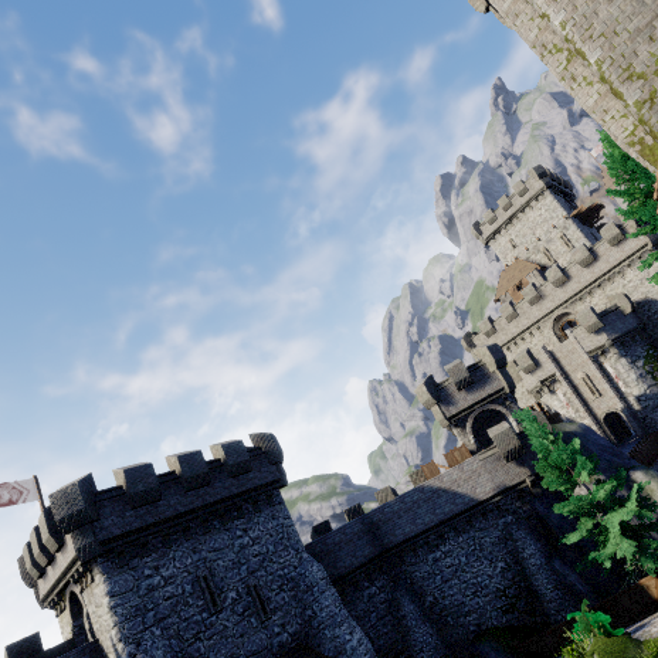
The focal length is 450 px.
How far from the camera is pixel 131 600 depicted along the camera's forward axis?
18576mm

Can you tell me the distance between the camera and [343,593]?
25881 millimetres

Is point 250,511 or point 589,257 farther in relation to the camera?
point 589,257

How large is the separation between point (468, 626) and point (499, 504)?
24.7 ft

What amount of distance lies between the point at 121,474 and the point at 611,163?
26.3 meters

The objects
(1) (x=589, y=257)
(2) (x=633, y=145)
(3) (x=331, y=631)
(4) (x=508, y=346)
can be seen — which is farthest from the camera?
(4) (x=508, y=346)

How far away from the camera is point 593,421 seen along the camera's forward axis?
39.4 m

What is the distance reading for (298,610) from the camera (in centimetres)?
2199

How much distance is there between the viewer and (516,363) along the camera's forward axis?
46.8 m

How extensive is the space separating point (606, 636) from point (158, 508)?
19516 millimetres

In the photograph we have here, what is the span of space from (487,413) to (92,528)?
2851 centimetres

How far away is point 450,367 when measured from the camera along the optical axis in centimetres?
3303

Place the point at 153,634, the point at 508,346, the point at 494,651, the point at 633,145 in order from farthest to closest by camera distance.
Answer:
the point at 508,346 → the point at 494,651 → the point at 153,634 → the point at 633,145

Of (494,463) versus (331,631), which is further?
(494,463)

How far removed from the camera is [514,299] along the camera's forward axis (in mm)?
59211

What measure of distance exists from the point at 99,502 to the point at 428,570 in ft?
63.7

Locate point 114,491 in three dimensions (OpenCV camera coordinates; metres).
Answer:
(-9.70, 7.49, 20.52)

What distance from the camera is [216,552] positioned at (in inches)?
851

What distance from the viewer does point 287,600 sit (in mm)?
22001

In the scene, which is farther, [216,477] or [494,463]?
[494,463]

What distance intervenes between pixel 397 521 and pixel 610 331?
2622 centimetres

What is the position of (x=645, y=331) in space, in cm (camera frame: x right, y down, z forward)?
(2884, 37, 3980)

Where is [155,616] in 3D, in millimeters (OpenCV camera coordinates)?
(-7377, 12333, 18665)
